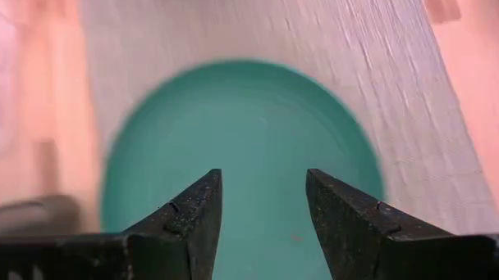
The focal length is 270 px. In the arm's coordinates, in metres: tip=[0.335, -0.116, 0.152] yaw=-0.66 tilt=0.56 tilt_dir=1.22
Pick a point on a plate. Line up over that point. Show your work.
Plate: at (246, 141)
Spot straight below the gripper: (280, 182)
Offset right in the picture: about -0.031 m
Offset up in the picture: about 0.040 m
Picture right, in the arm's axes = (cos(yaw), sin(yaw)) = (cos(-0.66), sin(-0.66)) = (0.790, -0.613)
Picture up, in the arm's axes = (-sin(yaw), cos(yaw)) = (0.613, 0.790)
Move = offset right * picture right + offset up * picture up = -0.031 * (0.790, -0.613) + 0.040 * (0.613, 0.790) = (0.000, 0.051) m
Target = tip + move = (0.335, -0.116) + (0.000, 0.051) = (0.335, -0.065) m
Distance to move = sqrt(0.000^2 + 0.051^2) = 0.051 m
Already lined up (within 0.02 m)? 0.051 >= 0.02, so no
